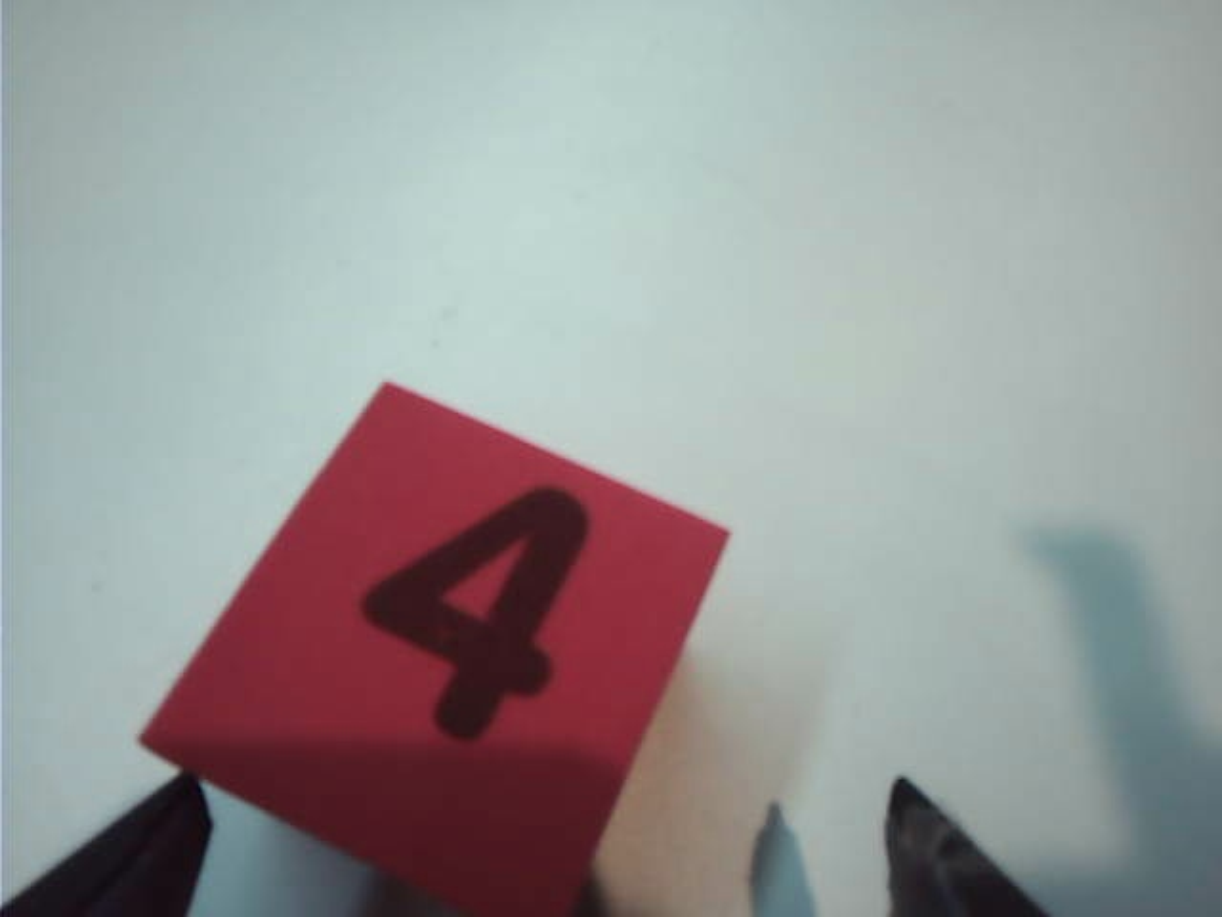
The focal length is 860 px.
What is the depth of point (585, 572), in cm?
9.8
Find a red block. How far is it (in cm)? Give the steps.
Pixel: (430, 677)
Edges: (343, 847), (542, 451)
Apparent size = sqrt((542 - 343)^2 + (847 - 451)^2) = 443 px
Actual size ≈ 4.6 cm
Depth = focal length * actual size / apparent size = 860 * 4.6 / 443 = 8.9 cm
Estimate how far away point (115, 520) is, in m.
0.153
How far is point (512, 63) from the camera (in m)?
0.211
